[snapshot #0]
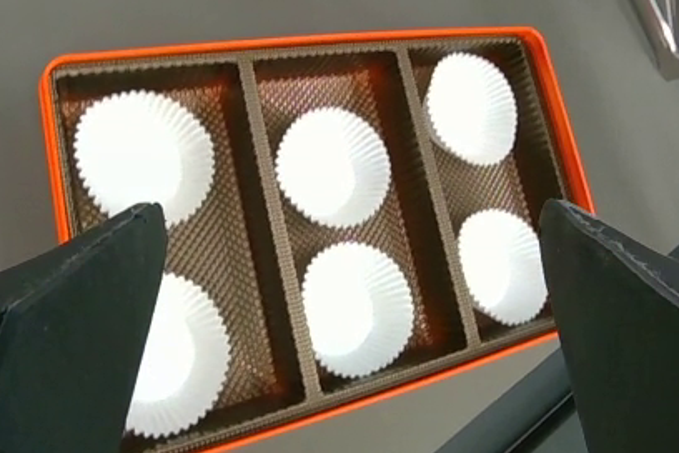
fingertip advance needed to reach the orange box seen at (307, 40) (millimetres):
199
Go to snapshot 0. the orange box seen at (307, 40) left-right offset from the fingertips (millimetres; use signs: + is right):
-25
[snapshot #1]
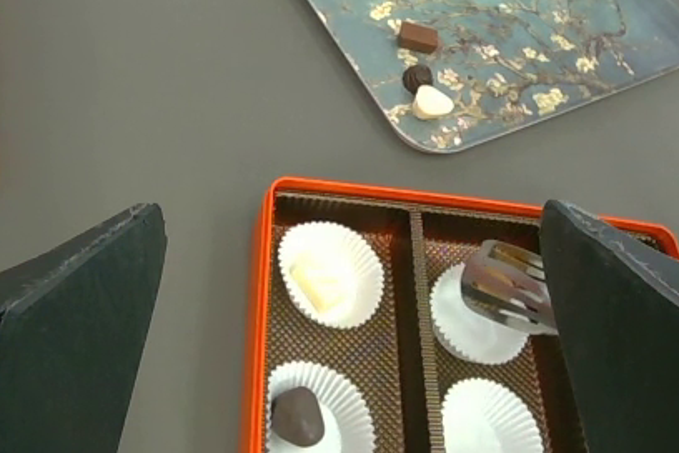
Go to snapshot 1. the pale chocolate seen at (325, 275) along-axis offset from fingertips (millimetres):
129
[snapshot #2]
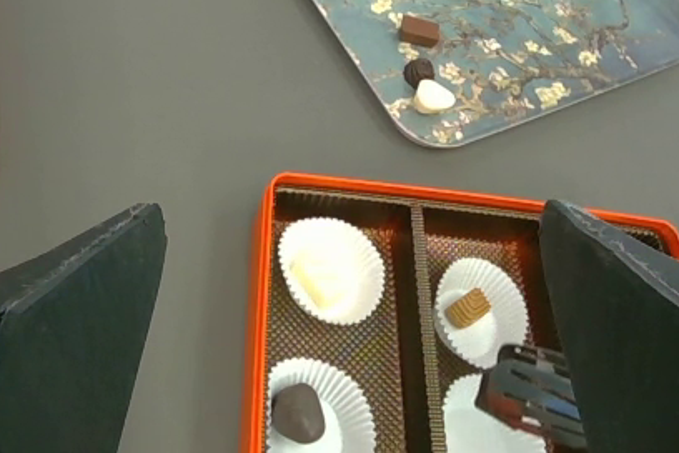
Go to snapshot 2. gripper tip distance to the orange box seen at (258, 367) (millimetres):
246
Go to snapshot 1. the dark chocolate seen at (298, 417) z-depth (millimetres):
376
